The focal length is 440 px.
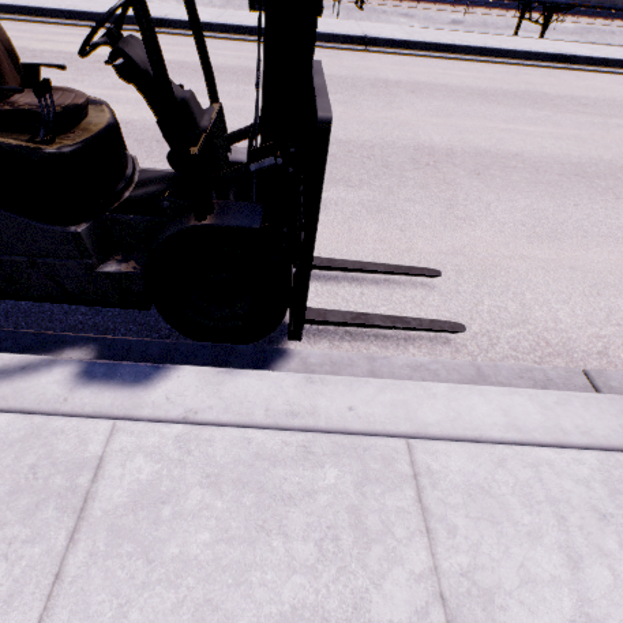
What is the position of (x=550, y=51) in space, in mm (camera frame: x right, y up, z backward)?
(5873, 6425, -11643)

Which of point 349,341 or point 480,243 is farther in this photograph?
point 480,243

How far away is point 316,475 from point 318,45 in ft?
37.7

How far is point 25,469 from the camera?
1559 mm

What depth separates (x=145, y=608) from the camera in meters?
1.27

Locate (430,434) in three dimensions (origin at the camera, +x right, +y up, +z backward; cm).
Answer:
(51, -54, -191)

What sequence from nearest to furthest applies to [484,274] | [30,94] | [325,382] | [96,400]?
[96,400] → [325,382] → [30,94] → [484,274]

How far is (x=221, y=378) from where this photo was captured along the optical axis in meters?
2.01

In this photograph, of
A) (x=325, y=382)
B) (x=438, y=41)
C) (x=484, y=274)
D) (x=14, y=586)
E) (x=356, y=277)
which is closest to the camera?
(x=14, y=586)

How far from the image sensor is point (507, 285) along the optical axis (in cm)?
347

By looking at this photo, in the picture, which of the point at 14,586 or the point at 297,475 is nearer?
the point at 14,586

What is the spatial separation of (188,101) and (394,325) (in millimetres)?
1706

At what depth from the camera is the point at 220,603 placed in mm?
1313

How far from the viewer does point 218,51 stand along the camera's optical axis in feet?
31.2

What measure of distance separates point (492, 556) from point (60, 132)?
2645 mm

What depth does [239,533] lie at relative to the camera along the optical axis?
149 centimetres

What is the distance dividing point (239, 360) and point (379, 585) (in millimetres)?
1331

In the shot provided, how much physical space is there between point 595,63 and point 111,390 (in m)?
14.2

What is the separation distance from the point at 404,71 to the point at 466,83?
1314mm

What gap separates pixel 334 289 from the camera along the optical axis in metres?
3.17

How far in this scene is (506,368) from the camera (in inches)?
103

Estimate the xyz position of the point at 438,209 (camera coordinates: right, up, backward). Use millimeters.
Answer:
(1221, 983, -4414)

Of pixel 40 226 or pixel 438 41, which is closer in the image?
pixel 40 226
